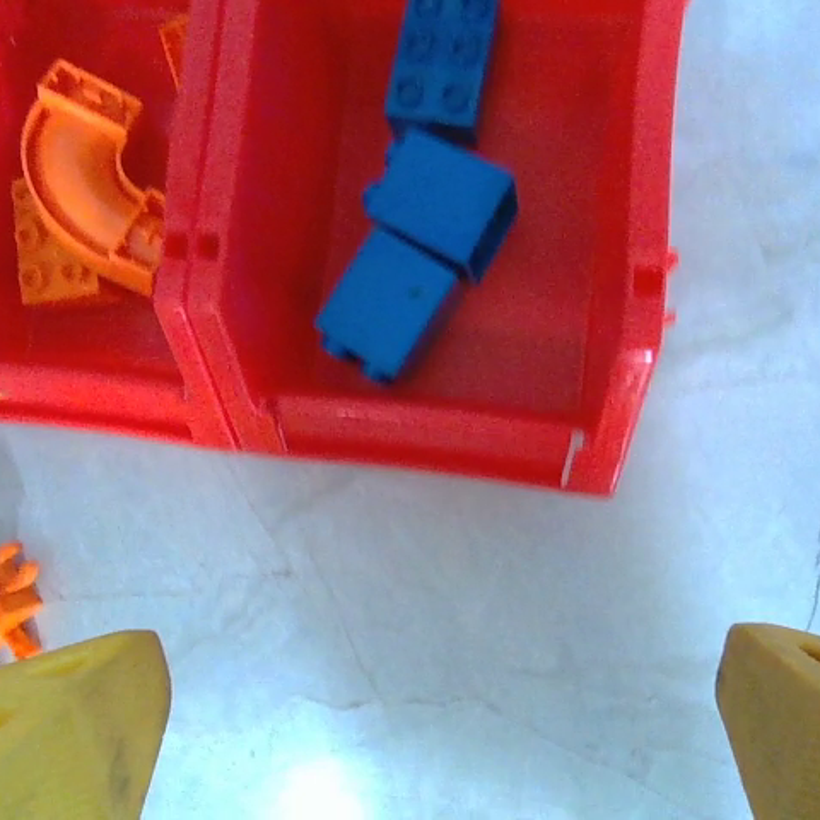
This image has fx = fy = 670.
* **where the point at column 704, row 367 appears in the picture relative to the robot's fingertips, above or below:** above
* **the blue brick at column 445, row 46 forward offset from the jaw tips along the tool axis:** 19 centimeters
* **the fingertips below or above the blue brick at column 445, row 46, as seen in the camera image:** below
